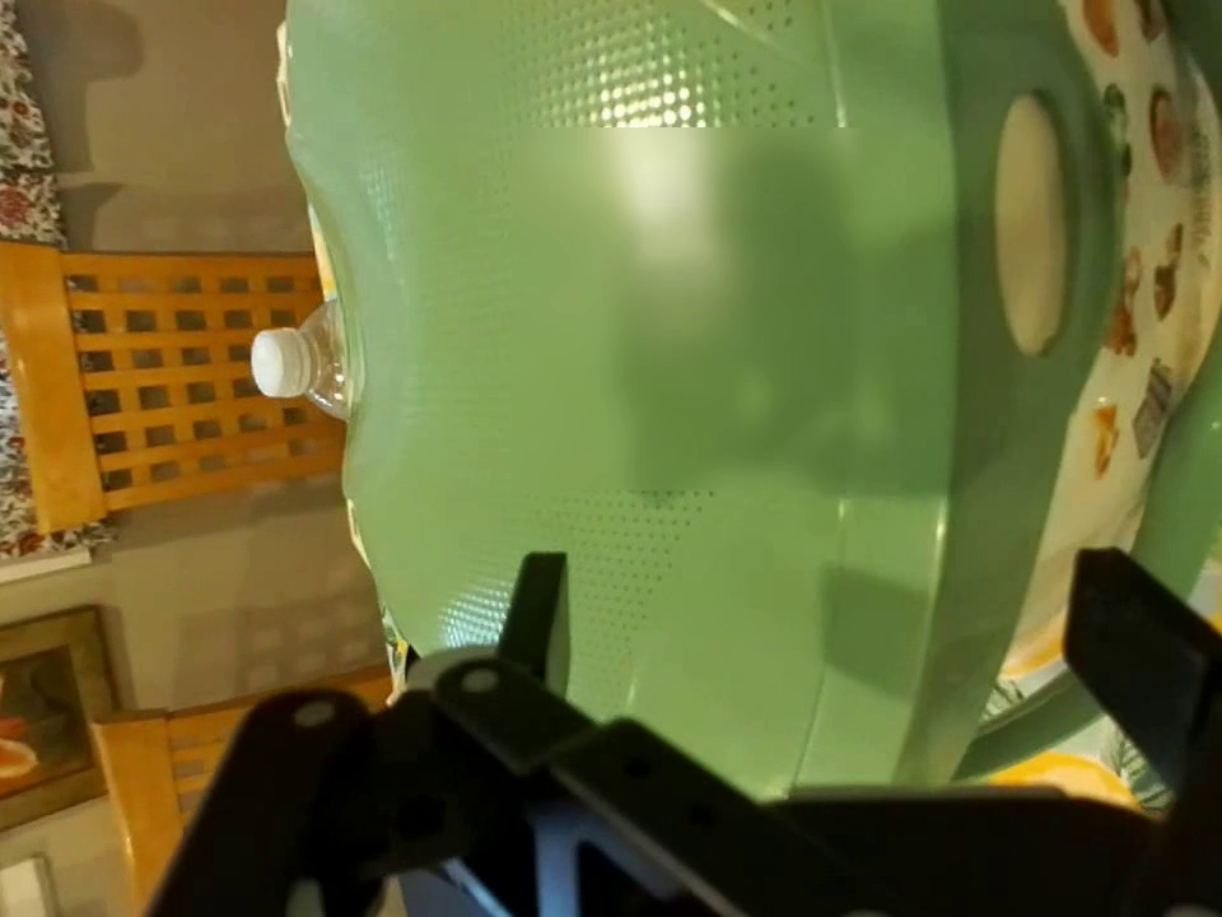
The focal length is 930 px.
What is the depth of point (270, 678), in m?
1.725
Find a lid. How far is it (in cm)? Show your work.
Pixel: (281, 354)
Endpoints: (283, 329), (283, 398)
Apparent span = 398 − 329 = 69 px
Real span ≈ 2.9 cm
Depth = focal length × real span ÷ apparent span = 930 × 2.9 ÷ 69 = 39.1 cm
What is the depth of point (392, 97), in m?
0.230
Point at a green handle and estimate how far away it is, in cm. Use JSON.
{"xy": [1193, 494], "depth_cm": 24.1}
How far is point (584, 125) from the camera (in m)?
0.183
